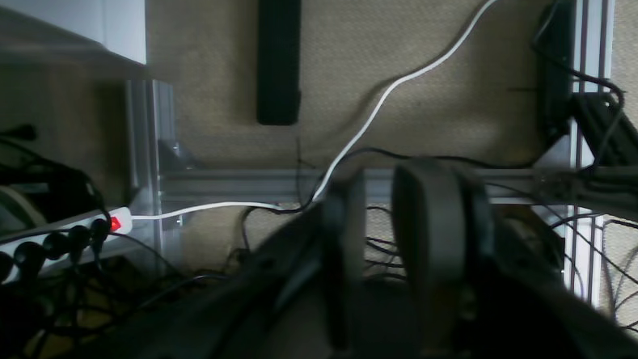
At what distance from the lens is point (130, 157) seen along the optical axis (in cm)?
96.3

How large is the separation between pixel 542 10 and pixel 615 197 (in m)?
0.439

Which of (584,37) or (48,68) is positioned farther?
(48,68)

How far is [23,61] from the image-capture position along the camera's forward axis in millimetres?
1102

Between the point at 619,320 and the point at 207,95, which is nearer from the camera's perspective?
the point at 619,320

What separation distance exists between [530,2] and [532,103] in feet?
0.602

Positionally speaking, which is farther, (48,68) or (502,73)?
(48,68)

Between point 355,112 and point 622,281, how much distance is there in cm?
60.7

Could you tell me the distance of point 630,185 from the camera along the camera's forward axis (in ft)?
1.370

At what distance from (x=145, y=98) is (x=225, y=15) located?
9.07 inches

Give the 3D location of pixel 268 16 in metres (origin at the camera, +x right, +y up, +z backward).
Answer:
(-0.090, 0.317, -0.929)

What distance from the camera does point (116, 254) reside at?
2.924ft

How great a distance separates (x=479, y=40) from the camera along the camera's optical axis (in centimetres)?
80.6

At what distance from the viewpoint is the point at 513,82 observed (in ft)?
2.571

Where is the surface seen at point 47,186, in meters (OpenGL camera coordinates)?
(-0.568, -0.021, -1.062)

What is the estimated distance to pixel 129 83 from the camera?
38.07 inches

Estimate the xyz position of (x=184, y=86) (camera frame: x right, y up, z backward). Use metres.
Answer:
(-0.270, 0.192, -1.010)

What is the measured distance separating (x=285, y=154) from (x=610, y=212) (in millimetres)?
625

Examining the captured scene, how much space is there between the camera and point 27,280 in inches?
26.18

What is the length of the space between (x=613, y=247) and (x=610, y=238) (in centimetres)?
1.8

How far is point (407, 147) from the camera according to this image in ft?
2.793
